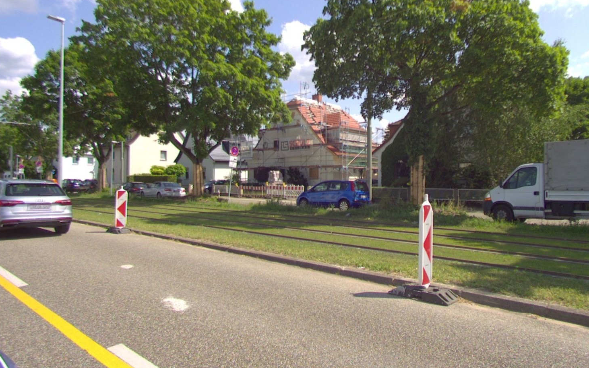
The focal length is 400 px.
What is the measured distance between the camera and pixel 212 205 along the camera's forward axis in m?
23.4

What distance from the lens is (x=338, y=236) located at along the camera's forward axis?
1110cm

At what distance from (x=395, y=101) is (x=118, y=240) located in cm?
1592

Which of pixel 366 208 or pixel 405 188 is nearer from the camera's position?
pixel 366 208

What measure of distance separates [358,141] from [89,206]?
3242 cm

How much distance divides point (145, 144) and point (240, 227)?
55151 millimetres

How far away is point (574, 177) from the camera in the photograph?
1210 centimetres

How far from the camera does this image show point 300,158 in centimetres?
3997

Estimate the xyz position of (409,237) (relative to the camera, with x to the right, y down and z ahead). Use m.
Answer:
(3.06, 1.39, 10.51)

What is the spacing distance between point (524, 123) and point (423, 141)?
7138mm

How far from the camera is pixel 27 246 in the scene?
9.17m

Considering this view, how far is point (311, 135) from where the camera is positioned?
3758cm

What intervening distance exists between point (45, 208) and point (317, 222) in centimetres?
841

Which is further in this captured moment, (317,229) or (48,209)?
(317,229)

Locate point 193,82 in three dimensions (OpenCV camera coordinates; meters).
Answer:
(-6.82, -6.71, 27.51)

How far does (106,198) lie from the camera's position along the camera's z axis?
112ft

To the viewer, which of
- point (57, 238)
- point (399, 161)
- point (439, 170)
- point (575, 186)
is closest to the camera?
point (57, 238)

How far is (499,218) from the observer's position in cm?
1361

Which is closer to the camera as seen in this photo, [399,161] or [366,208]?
[366,208]

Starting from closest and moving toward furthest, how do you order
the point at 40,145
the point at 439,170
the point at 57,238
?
the point at 57,238
the point at 439,170
the point at 40,145

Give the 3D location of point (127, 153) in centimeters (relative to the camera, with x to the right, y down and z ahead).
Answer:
(-2491, -457, 6229)

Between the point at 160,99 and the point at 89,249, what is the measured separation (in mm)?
17986

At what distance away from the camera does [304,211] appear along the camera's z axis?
18.2 meters
